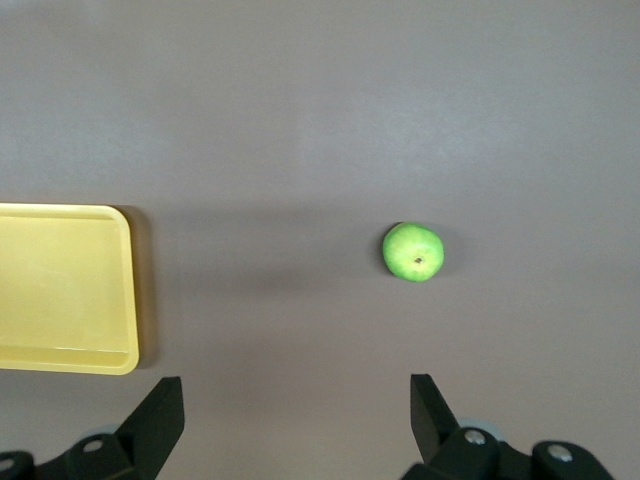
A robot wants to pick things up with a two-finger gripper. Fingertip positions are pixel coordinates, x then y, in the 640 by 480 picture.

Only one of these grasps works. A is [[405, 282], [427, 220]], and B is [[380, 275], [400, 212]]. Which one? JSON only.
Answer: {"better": "A", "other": "slips"}

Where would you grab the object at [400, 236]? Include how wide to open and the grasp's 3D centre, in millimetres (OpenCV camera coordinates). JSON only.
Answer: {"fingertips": [[384, 269], [441, 232]], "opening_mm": 90, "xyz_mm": [120, 12, 517]}

